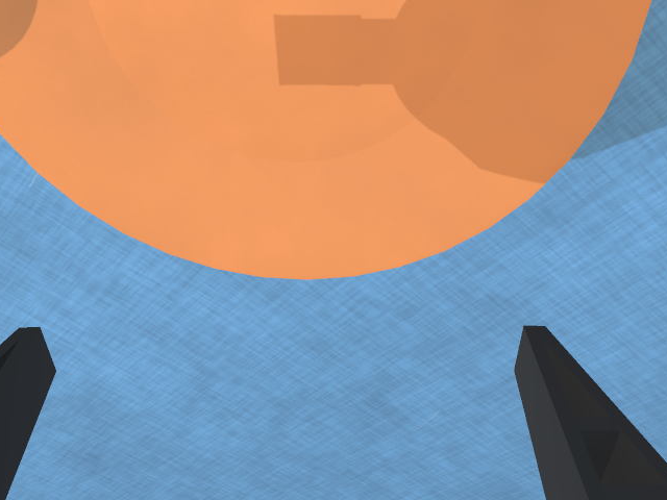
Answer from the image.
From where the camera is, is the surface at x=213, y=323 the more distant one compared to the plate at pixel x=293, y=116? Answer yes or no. yes
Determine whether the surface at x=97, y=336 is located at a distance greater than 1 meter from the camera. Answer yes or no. no
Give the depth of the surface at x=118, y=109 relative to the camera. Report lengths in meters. 0.295 meters
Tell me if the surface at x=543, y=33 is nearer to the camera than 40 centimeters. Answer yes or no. yes
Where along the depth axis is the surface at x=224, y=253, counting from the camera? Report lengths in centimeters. 32.8 centimeters
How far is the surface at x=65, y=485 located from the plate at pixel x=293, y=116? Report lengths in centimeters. 39.1 centimeters
